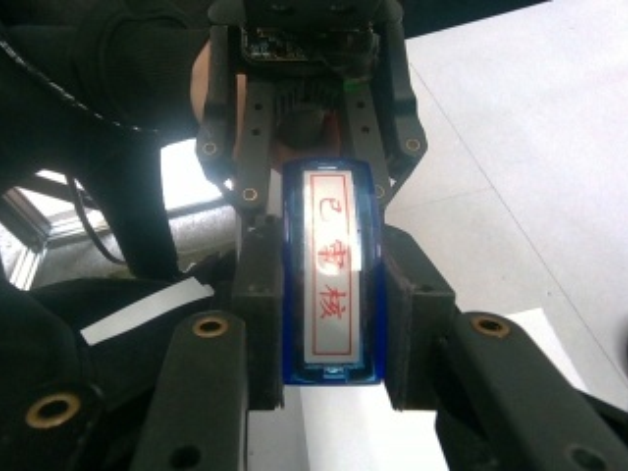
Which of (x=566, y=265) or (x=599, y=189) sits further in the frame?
(x=599, y=189)

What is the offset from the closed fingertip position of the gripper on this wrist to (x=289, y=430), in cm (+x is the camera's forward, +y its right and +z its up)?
(12.5, -1.5, -10.3)

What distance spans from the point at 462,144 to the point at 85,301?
13.64 inches

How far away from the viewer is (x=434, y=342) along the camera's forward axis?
0.078m

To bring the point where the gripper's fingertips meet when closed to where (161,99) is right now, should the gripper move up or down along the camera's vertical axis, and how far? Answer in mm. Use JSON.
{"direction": "up", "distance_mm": 101}

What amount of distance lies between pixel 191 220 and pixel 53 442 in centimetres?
139.4

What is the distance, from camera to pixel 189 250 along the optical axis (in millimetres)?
1309

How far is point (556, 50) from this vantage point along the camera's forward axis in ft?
1.381

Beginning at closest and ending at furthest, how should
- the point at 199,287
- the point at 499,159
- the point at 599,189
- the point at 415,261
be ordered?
the point at 415,261 < the point at 599,189 < the point at 499,159 < the point at 199,287

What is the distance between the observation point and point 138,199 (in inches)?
17.48

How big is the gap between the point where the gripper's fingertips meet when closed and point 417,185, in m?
0.246

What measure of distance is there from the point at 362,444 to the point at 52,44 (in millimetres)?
332

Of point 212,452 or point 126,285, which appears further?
point 126,285

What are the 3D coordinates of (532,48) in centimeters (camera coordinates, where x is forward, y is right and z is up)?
(43.1, 21.4, 18.4)

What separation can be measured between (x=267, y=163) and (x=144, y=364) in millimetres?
214

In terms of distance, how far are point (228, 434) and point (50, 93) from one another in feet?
1.084

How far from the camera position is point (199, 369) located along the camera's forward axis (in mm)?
60

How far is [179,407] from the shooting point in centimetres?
5.3

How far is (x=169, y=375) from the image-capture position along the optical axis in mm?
58

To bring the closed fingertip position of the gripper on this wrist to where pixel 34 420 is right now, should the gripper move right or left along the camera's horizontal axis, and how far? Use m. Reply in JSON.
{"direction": "left", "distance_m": 0.038}

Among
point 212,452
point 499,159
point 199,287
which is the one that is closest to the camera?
point 212,452

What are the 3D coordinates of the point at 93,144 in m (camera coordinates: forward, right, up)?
(0.336, -0.180, 0.075)

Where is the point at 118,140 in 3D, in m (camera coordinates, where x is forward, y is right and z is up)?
(0.341, -0.161, 0.079)

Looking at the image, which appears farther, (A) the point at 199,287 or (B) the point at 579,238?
(A) the point at 199,287

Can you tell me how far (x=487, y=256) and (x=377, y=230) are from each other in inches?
8.60

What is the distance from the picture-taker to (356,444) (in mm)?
227

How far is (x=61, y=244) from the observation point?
1454 millimetres
